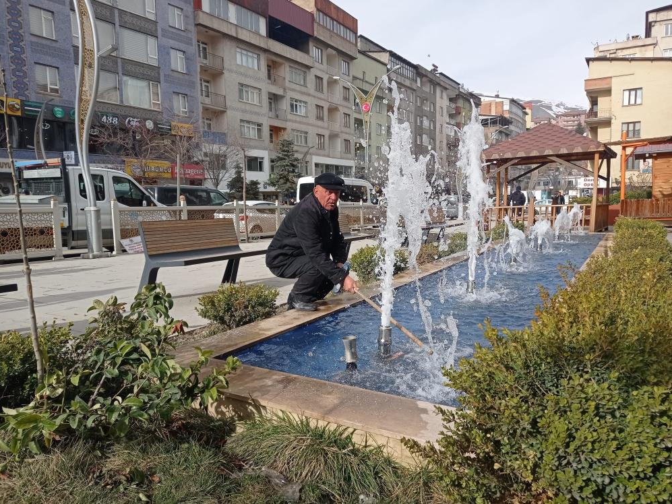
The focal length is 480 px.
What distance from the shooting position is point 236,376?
9.69ft

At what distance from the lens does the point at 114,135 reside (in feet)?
85.6

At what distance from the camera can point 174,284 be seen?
290 inches

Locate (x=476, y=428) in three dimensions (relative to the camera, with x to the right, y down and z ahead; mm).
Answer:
(481, 603, 1643)

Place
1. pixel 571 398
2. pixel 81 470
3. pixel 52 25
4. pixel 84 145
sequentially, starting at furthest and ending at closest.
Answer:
pixel 52 25
pixel 84 145
pixel 81 470
pixel 571 398

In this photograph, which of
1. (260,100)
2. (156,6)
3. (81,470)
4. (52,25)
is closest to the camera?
(81,470)

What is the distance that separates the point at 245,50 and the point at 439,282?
33.1 m

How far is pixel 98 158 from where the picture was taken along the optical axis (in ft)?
80.6

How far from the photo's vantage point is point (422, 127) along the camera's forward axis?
62.9m

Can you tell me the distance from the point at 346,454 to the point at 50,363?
158 cm

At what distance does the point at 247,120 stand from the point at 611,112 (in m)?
33.4

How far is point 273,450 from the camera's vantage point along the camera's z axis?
2.19 metres

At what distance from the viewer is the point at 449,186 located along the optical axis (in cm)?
6601

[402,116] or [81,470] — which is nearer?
[81,470]

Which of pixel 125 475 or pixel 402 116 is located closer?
pixel 125 475

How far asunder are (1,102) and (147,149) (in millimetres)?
7234

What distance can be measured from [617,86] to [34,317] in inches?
2059

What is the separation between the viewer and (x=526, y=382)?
5.39 feet

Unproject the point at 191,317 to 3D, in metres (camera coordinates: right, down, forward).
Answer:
(-1.55, 0.70, 5.14)

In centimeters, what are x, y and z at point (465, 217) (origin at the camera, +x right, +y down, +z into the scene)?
(913, -245, 3398)

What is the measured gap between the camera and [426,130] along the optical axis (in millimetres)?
63789

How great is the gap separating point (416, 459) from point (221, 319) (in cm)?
285
